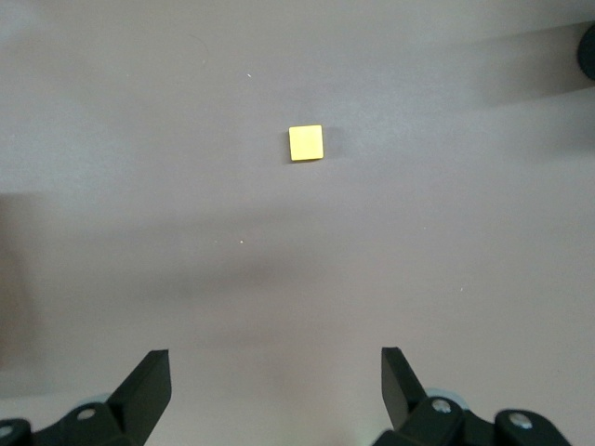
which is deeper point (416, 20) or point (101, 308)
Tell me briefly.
It's point (101, 308).
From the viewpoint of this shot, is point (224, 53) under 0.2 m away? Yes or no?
No
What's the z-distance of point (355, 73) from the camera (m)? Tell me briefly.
Around 0.571 m.
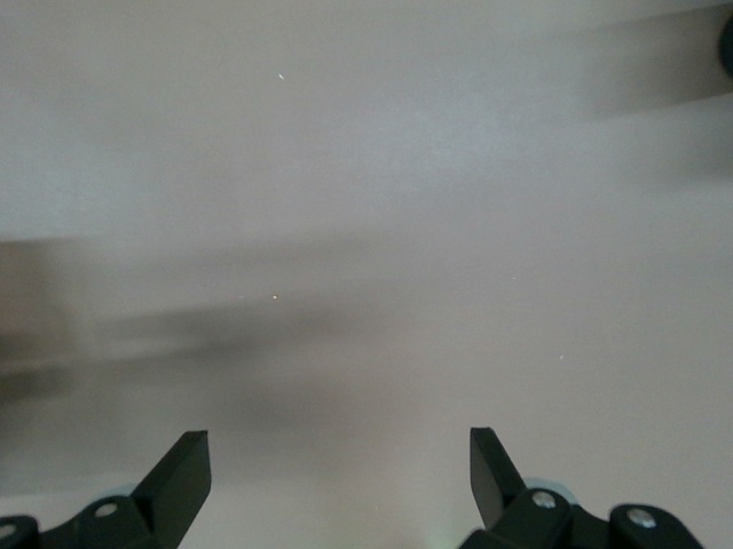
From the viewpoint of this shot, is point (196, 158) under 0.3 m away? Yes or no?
No
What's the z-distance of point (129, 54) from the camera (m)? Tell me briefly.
Around 0.529 m.
